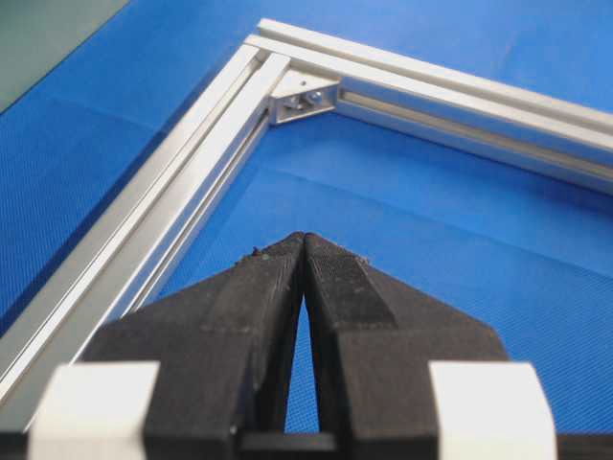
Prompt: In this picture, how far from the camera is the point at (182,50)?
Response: 38.8 cm

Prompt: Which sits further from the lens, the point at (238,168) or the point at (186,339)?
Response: The point at (238,168)

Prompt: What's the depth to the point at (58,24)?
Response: 39.9 cm

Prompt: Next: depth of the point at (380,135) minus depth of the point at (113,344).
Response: 26.8 cm

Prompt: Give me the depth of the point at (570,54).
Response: 40.7 cm

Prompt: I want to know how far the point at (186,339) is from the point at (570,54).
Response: 40.8 cm

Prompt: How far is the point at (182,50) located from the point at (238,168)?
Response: 11.7 cm

